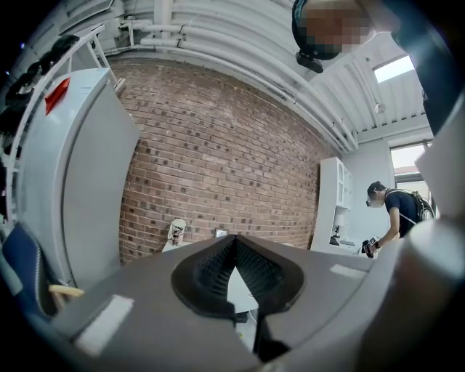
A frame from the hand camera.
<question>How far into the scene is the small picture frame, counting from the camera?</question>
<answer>About 83.1 cm</answer>
